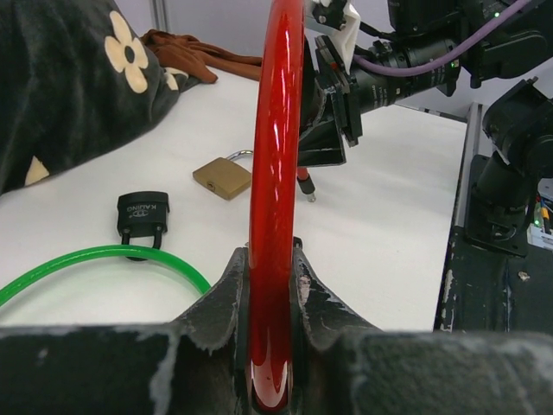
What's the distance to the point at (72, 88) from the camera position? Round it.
Approximately 18 inches.
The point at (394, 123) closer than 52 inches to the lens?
Yes.
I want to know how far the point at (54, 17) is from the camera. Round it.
Approximately 17 inches.
